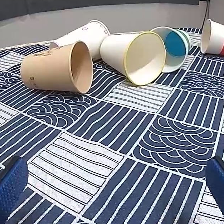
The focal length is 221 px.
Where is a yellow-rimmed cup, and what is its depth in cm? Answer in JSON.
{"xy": [138, 59], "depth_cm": 31.4}
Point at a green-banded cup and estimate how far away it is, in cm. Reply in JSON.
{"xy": [174, 49], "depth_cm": 33.7}
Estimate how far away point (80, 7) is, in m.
1.023
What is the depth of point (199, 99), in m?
0.277
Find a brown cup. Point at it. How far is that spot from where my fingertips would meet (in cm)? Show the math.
Where the fingertips would meet: pixel (114, 153), depth ≈ 13.1 cm
Brown cup: pixel (59, 68), depth ≈ 25.8 cm
Forward = object depth − fingertip depth = 25.8 − 13.1 = 12.7 cm
Right of the fingertips ≈ -6.7 cm
Down from the fingertips ≈ -6.8 cm
Straight-line distance = √(forward² + right² + down²) = √(12.7² + (-6.7)² + (-6.8)²) = 15.9 cm
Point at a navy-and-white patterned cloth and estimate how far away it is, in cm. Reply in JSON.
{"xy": [116, 131], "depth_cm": 22.8}
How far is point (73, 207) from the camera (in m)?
0.150
